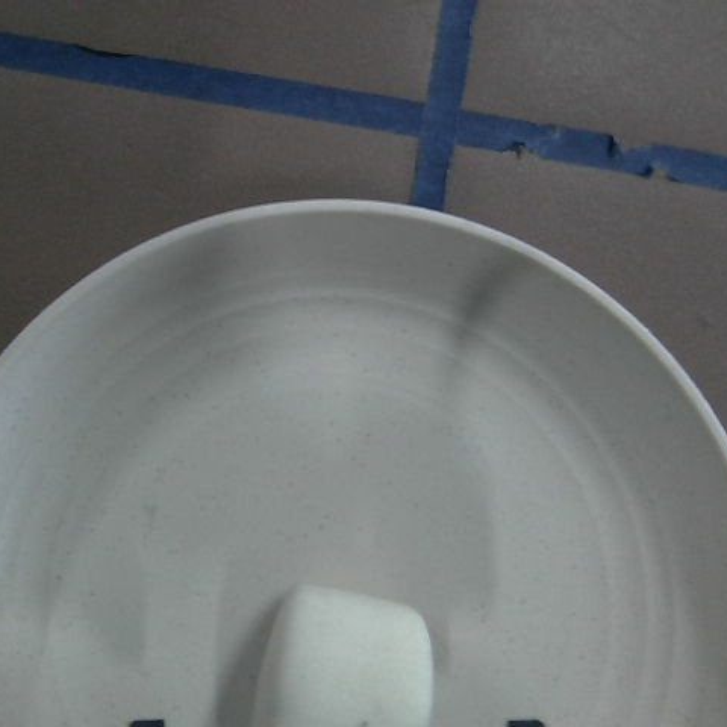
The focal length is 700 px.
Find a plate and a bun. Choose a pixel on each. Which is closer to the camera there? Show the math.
Plate: at (256, 380), depth ~ 18.3 cm
Bun: at (346, 656), depth ~ 15.1 cm
Compare the depths: 15.1 < 18.3
Closer to the camera: bun
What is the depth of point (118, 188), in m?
0.192
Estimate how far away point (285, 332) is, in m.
0.182
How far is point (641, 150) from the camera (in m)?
0.192
